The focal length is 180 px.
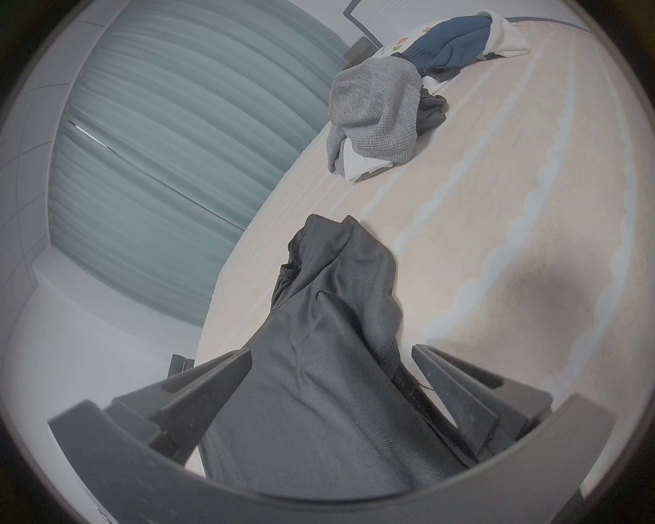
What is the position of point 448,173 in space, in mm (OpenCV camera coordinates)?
(118, -85, 139)

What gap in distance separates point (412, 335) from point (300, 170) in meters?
0.724

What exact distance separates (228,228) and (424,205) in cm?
155.5

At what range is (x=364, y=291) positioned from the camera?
0.483 feet

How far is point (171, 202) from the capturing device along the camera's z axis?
1097mm

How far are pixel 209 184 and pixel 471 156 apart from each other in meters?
1.530

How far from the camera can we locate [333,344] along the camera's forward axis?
12.8 cm

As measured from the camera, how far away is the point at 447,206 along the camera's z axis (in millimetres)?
129

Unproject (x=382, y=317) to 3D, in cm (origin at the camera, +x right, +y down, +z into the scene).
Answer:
(4.1, 4.0, 12.4)

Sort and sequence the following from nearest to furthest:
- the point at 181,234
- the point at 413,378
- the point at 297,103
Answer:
the point at 413,378, the point at 297,103, the point at 181,234

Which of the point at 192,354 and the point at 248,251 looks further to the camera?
the point at 192,354

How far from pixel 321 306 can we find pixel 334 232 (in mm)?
87

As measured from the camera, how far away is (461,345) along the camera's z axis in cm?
8.3

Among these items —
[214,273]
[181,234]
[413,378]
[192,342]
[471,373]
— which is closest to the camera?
[471,373]

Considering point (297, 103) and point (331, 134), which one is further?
point (297, 103)

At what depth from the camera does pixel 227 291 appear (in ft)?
2.162

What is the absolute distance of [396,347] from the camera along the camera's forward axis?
0.110 meters

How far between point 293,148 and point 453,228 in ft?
4.474

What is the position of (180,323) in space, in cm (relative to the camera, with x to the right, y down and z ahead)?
(-189.4, 79.1, 180.5)

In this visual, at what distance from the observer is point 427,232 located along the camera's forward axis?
13.4cm

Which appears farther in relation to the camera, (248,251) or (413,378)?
(248,251)

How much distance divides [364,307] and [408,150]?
18.3 cm

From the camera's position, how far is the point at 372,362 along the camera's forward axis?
0.106m
